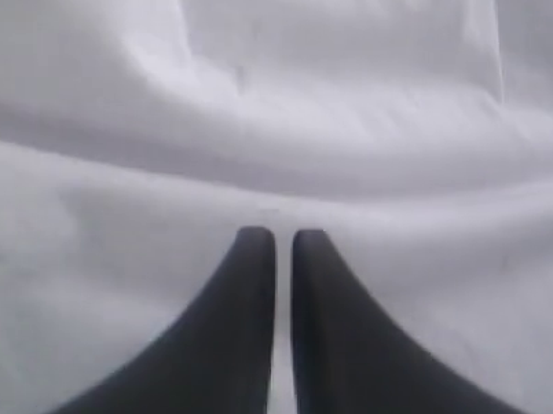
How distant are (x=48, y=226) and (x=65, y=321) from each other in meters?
0.027

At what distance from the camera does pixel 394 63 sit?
248 mm

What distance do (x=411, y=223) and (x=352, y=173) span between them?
35 mm

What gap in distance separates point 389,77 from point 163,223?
0.101 meters

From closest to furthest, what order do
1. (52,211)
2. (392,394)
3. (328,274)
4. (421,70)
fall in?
(392,394) < (328,274) < (52,211) < (421,70)

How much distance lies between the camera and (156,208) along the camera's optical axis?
0.205 metres

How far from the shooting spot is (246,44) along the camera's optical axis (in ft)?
0.713

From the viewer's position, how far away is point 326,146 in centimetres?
23.1

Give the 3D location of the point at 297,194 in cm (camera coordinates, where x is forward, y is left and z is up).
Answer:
(23.3, -0.7, 0.4)

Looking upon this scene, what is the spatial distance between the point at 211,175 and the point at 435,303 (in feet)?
0.370

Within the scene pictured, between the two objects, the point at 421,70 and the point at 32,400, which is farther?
the point at 421,70

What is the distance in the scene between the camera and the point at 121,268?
203mm

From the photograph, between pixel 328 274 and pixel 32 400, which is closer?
pixel 328 274

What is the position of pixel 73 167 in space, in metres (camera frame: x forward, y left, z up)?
(0.194, 0.057, 0.011)

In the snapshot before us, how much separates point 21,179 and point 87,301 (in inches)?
1.55

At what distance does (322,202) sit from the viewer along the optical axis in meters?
0.238

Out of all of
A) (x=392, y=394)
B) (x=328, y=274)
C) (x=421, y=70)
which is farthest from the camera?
(x=421, y=70)

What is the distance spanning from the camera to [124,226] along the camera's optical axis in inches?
7.88

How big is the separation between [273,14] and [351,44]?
3.4cm

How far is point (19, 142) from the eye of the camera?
18.6 cm

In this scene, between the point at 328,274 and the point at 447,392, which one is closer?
the point at 447,392

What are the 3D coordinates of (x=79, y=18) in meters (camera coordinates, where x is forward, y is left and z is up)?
(0.188, 0.055, 0.053)

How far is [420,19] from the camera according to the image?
0.829ft
